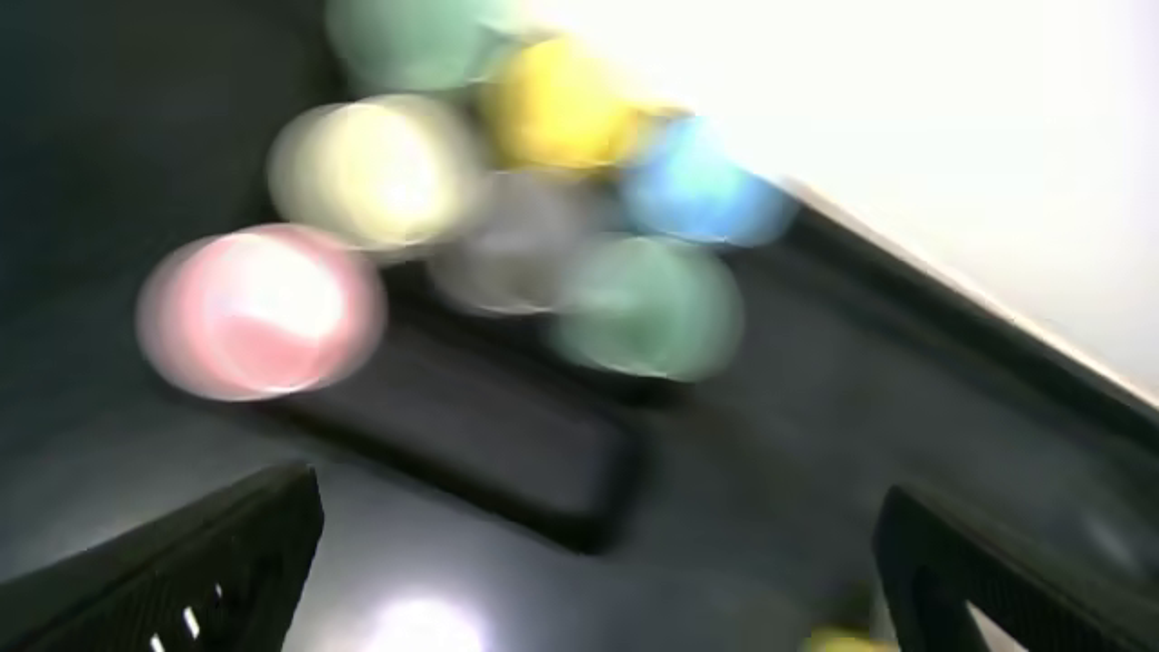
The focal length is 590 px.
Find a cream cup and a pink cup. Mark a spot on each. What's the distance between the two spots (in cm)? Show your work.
Cream cup: at (370, 172), depth ≈ 29.2 cm
Pink cup: at (263, 312), depth ≈ 27.0 cm
Difference across the image ≈ 8.2 cm
Depth difference = 29.2 - 27.0 = 2.2 cm
Distance = √(difference across the image² + depth difference²) = √(8.2² + 2.2²) = 8.5 cm
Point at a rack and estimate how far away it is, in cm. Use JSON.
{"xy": [489, 426], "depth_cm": 37.0}
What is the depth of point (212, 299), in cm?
27.1
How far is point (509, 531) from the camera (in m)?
0.363
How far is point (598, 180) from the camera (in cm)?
33.9
